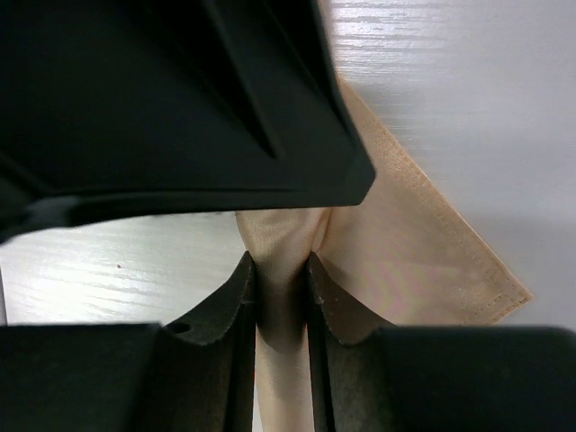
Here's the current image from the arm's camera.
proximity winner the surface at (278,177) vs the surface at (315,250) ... surface at (278,177)
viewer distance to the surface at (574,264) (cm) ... 12.3
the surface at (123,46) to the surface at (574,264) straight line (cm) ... 15.0
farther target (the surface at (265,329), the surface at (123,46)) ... surface at (265,329)
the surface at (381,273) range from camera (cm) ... 14.4
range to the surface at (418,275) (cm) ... 14.0
